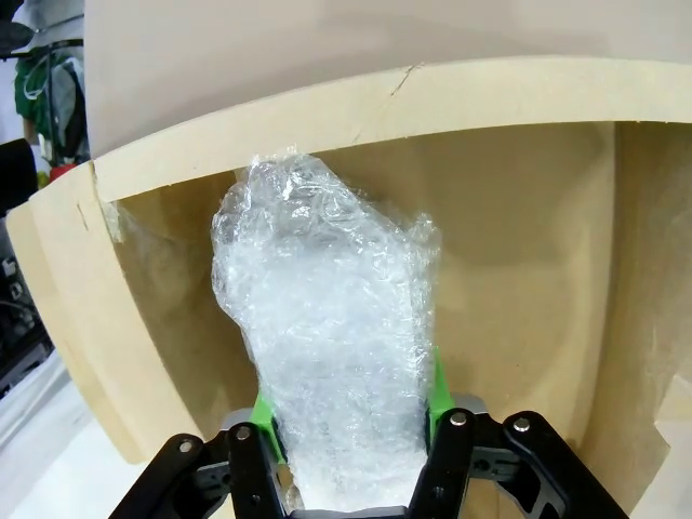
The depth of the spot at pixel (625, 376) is 6.0 inches.
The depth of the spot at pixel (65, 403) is 43.4 inches.
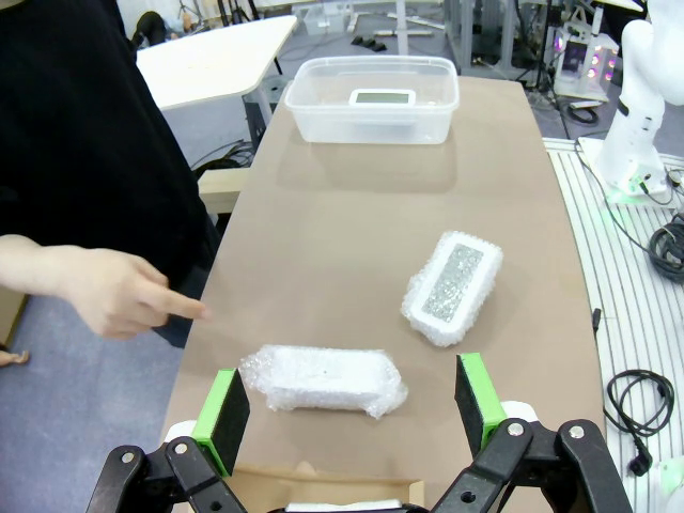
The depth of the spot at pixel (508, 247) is 22.7 inches.
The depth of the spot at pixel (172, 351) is 61.3 inches.
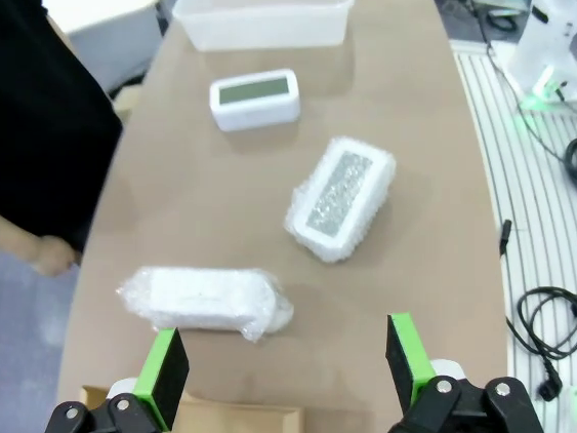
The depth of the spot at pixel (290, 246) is 19.0 inches.
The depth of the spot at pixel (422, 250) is 18.0 inches.
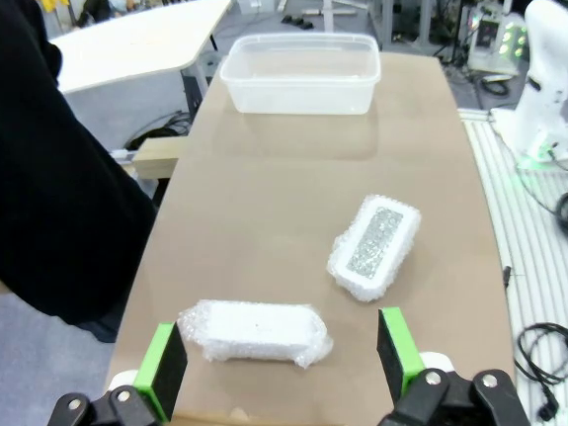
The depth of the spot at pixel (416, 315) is 18.8 inches.
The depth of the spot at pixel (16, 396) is 48.9 inches.
